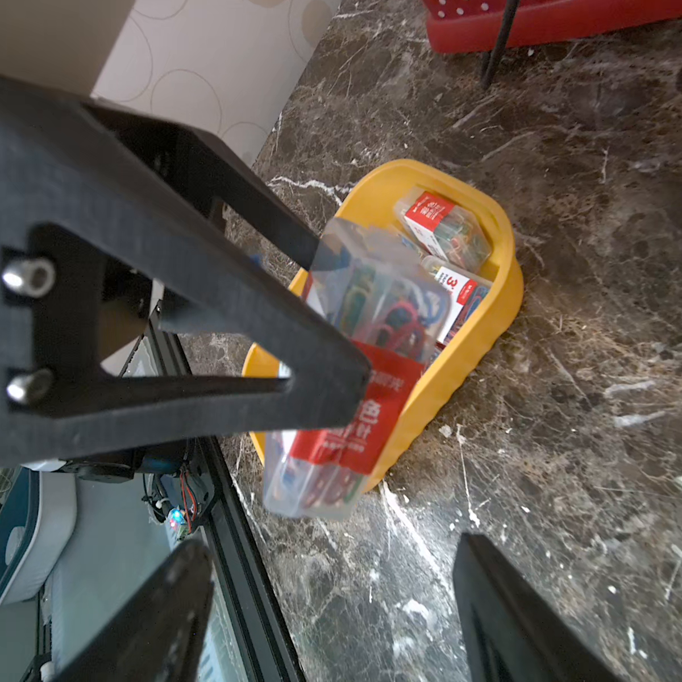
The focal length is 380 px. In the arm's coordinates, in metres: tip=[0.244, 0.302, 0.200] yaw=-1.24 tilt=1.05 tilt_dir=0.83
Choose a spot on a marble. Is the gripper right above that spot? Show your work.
Marble: at (654, 444)
Where the gripper would land: (538, 533)
Gap right in the image ≈ 0.066 m
Gap up in the image ≈ 0.043 m
Image right, in the arm's axes = (cos(yaw), sin(yaw)) = (cos(-1.24), sin(-1.24)) = (0.325, -0.946)
Image up, in the arm's axes = (-sin(yaw), cos(yaw)) = (0.946, 0.325)
Move = gap right · image right + gap up · image up = 0.066 · (0.325, -0.946) + 0.043 · (0.946, 0.325) = (0.062, -0.048) m
New position = tip + move = (0.244, 0.302) + (0.062, -0.048) = (0.306, 0.254) m
Distance to move = √(0.062² + (-0.048)²) = 0.078 m
Lined up (within 0.02 m)? 0.078 ≥ 0.02, so no
